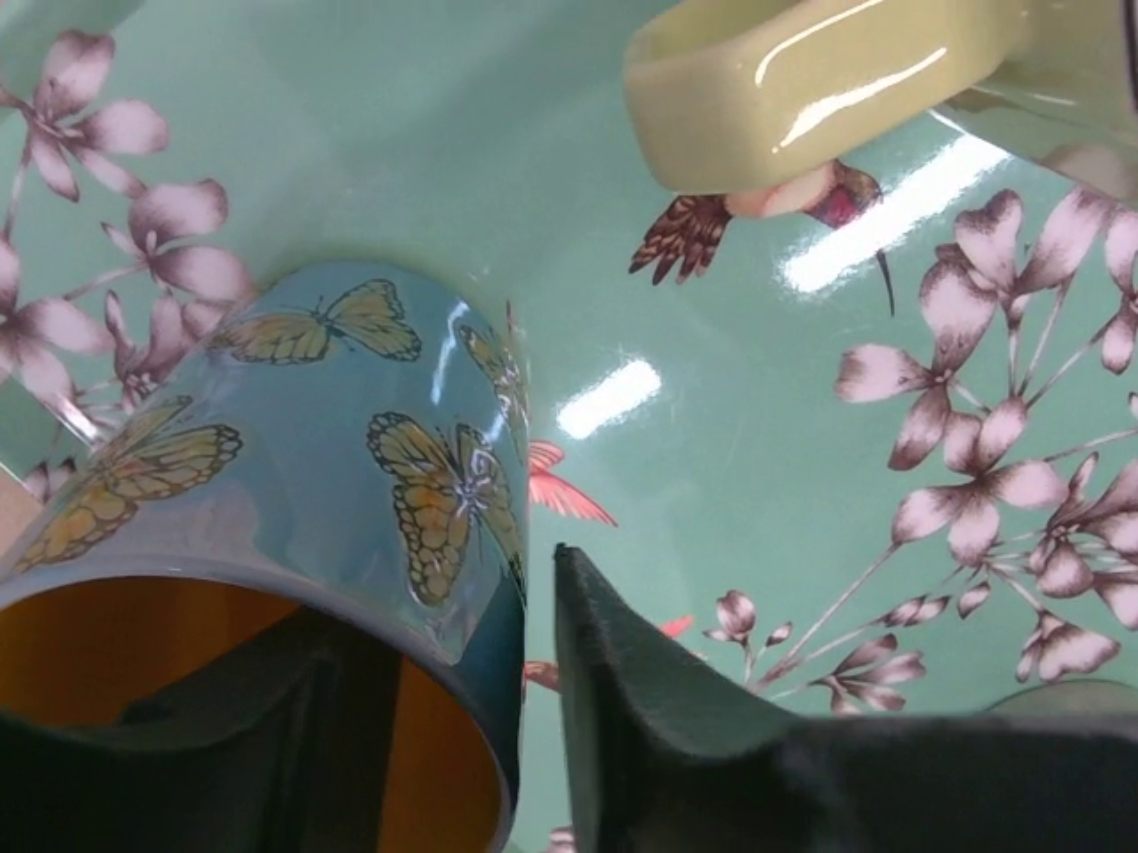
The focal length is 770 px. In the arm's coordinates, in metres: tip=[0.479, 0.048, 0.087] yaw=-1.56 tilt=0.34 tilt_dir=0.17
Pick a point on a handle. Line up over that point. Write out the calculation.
Handle: at (767, 80)
Where the gripper would land: (502, 403)
Offset right in the image ≈ 0.032 m
Offset up in the image ≈ 0.088 m
Image right, in the arm's axes = (cos(yaw), sin(yaw)) = (cos(-1.56), sin(-1.56)) = (0.011, -1.000)
Image up, in the arm's axes = (-sin(yaw), cos(yaw)) = (1.000, 0.011)
Move = offset right × image right + offset up × image up = 0.032 × (0.011, -1.000) + 0.088 × (1.000, 0.011) = (0.088, -0.031) m
Goal = tip + move = (0.479, 0.048) + (0.088, -0.031) = (0.567, 0.017) m
Length of the move = √(0.088² + (-0.031)²) = 0.093 m
Already lined up (within 0.02 m)? 0.093 ≥ 0.02, so no
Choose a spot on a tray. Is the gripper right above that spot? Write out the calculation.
Tray: at (909, 550)
Where the gripper would land: (502, 403)
Offset right in the image ≈ 0.123 m
Offset up in the image ≈ -0.048 m
Image right, in the arm's axes = (cos(yaw), sin(yaw)) = (cos(-1.56), sin(-1.56)) = (0.011, -1.000)
Image up, in the arm's axes = (-sin(yaw), cos(yaw)) = (1.000, 0.011)
Move = offset right × image right + offset up × image up = 0.123 × (0.011, -1.000) + (-0.048) × (1.000, 0.011) = (-0.047, -0.124) m
Goal = tip + move = (0.479, 0.048) + (-0.047, -0.124) = (0.432, -0.076) m
Length of the move = √((-0.047)² + (-0.124)²) = 0.133 m
Lined up (within 0.02 m)? 0.133 ≥ 0.02, so no
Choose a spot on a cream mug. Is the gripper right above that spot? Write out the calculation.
Cream mug: at (1108, 87)
Where the gripper would land: (502, 403)
Offset right in the image ≈ 0.059 m
Offset up in the image ≈ 0.088 m
Image right, in the arm's axes = (cos(yaw), sin(yaw)) = (cos(-1.56), sin(-1.56)) = (0.011, -1.000)
Image up, in the arm's axes = (-sin(yaw), cos(yaw)) = (1.000, 0.011)
Move = offset right × image right + offset up × image up = 0.059 × (0.011, -1.000) + 0.088 × (1.000, 0.011) = (0.089, -0.058) m
Goal = tip + move = (0.479, 0.048) + (0.089, -0.058) = (0.568, -0.010) m
Length of the move = √(0.089² + (-0.058)²) = 0.106 m
Lined up (within 0.02 m)? 0.106 ≥ 0.02, so no
